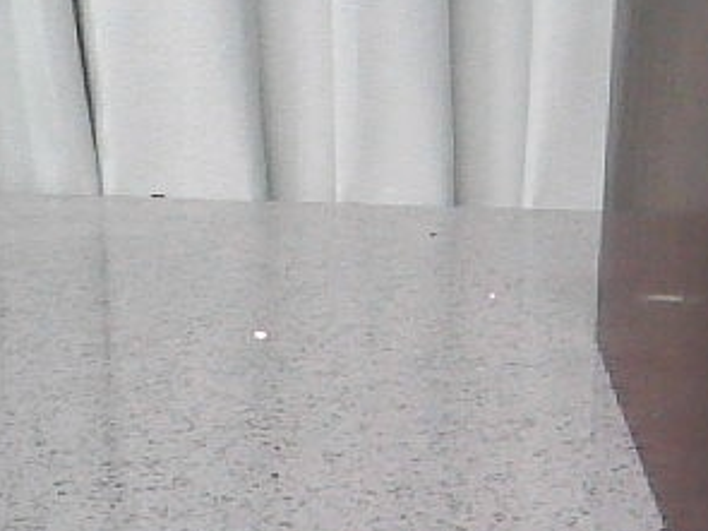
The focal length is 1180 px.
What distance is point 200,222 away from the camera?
72.6 centimetres

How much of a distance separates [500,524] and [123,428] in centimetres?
14.9

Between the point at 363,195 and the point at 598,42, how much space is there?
0.175 metres

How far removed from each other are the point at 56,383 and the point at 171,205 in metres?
0.297

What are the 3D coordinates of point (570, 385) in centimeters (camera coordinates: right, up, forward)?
(8.6, -4.8, 46.6)

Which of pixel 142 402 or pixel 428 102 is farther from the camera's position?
pixel 428 102

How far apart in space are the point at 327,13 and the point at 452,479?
409 millimetres

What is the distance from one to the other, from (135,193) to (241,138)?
0.079 meters

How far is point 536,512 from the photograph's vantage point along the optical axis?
14.33 inches

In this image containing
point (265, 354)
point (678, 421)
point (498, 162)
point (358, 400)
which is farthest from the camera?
point (498, 162)

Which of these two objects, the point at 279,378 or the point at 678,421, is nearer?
the point at 678,421

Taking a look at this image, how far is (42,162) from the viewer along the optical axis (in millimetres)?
786

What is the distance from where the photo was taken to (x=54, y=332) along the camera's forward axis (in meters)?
0.538

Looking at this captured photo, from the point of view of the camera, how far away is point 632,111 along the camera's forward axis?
42.8cm

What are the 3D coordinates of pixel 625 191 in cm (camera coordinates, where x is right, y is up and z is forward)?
(10.3, 2.9, 44.5)

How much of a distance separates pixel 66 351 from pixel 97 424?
8.0cm

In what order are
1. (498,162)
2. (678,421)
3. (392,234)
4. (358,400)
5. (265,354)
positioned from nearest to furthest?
(678,421)
(358,400)
(265,354)
(392,234)
(498,162)

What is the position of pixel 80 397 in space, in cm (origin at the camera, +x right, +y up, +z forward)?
(-10.2, -5.1, 46.7)

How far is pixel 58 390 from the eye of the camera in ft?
1.551

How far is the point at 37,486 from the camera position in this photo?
394mm

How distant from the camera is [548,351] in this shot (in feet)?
1.649

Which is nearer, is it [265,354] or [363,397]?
[363,397]

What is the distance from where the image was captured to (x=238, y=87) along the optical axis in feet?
2.466
